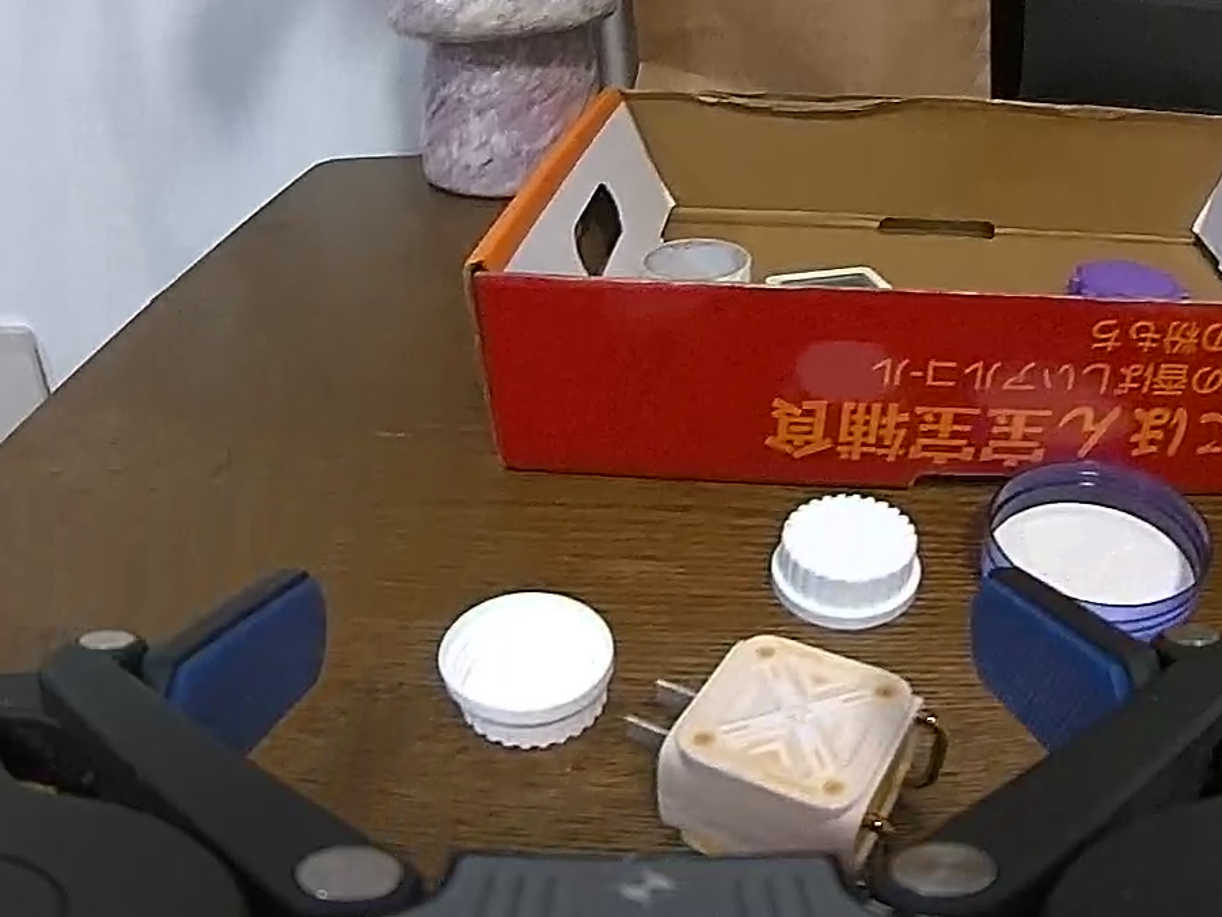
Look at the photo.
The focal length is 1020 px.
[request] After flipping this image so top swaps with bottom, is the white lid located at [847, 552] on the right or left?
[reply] right
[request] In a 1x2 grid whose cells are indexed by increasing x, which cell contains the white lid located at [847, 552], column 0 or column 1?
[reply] column 1
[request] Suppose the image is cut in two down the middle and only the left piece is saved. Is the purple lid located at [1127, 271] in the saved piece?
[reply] no
